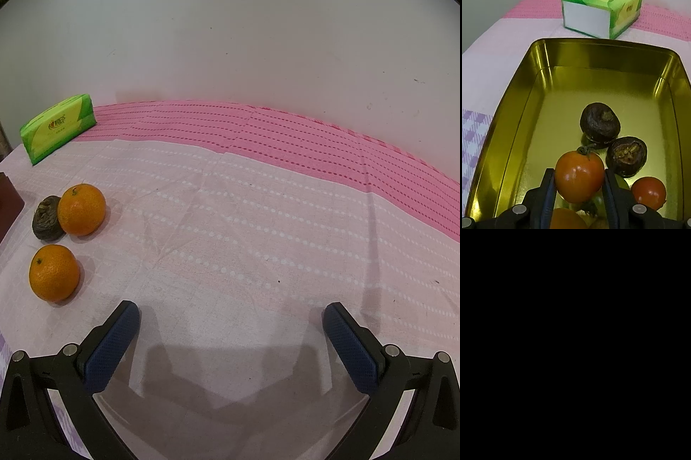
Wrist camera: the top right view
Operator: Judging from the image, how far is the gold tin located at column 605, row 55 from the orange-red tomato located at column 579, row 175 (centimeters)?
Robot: about 16.0 centimeters
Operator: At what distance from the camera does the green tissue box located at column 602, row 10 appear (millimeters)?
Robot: about 232 millimeters
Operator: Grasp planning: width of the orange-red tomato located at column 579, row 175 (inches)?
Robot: about 1.2 inches
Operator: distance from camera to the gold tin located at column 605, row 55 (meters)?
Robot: about 0.211 meters
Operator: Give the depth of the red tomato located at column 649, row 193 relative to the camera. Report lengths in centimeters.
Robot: about 12.8 centimeters
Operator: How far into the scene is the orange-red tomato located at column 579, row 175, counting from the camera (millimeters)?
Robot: about 104 millimeters
